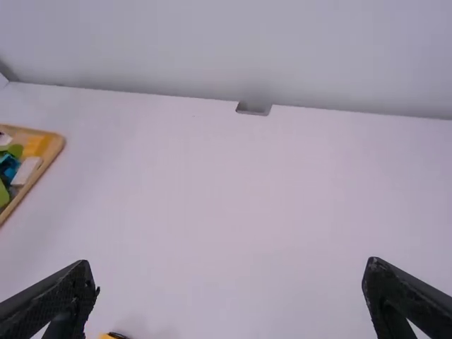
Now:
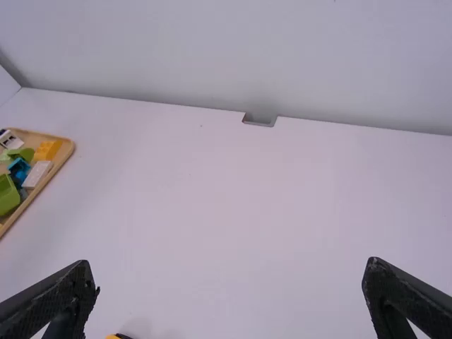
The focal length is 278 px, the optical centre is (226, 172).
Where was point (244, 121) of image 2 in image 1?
[237, 110]
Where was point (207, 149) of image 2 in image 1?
[201, 140]
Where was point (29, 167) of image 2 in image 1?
[18, 164]
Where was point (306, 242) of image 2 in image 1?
[304, 235]
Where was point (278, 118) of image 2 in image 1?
[273, 106]
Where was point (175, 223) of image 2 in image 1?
[169, 218]
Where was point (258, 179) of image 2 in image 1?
[254, 171]
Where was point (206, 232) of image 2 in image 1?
[201, 227]
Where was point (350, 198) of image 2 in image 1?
[350, 187]
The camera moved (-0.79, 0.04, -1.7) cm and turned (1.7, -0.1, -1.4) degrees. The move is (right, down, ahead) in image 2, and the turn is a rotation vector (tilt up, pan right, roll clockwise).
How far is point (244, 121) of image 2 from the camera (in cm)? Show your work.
Match in image 1: (237, 110)
Lens distortion: small
With the camera's turn undone = (237, 110) rotated by (-1.7, 0.1, 1.4) degrees = (239, 119)
Parallax in x = 239 - 244 = -5 px, too small to triangulate
Estimated depth ~ 55.2 cm
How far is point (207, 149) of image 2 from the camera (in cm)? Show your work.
Match in image 1: (201, 140)
Lens distortion: small
With the camera's turn undone = (201, 140) rotated by (-1.7, 0.1, 1.4) degrees = (202, 148)
Parallax in x = 202 - 207 = -5 px, too small to triangulate
Estimated depth ~ 51.9 cm
